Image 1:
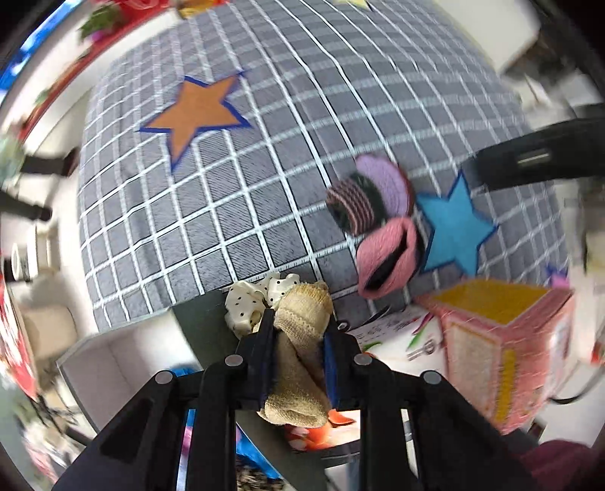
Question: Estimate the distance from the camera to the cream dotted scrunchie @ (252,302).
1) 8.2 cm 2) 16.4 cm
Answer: 2) 16.4 cm

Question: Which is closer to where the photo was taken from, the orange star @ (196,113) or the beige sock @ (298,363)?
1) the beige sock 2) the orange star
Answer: 1) the beige sock

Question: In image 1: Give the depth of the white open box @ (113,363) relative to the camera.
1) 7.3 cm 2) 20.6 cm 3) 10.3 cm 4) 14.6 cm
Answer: 2) 20.6 cm

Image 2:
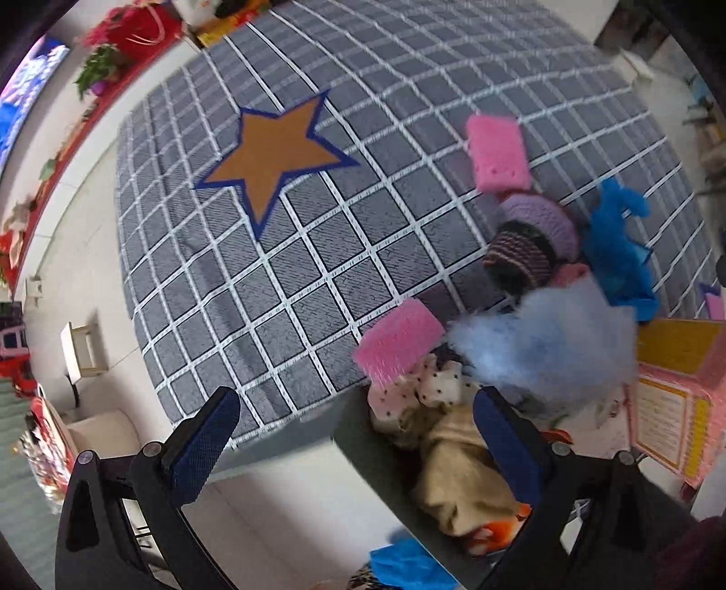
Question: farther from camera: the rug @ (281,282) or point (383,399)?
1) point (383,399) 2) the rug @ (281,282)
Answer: 2) the rug @ (281,282)

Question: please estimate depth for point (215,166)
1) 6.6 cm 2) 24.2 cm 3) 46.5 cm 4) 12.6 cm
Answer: 2) 24.2 cm

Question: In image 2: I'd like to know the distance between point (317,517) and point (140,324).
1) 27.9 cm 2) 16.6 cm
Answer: 1) 27.9 cm

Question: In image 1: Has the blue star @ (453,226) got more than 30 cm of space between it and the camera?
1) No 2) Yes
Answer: 1) No

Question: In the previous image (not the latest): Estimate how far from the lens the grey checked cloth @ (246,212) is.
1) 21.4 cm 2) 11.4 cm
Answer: 1) 21.4 cm

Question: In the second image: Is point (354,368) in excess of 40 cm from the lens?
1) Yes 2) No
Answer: 2) No

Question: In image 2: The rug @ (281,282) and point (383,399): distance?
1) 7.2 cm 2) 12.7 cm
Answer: 2) 12.7 cm

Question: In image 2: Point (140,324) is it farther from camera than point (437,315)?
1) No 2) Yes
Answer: 2) Yes

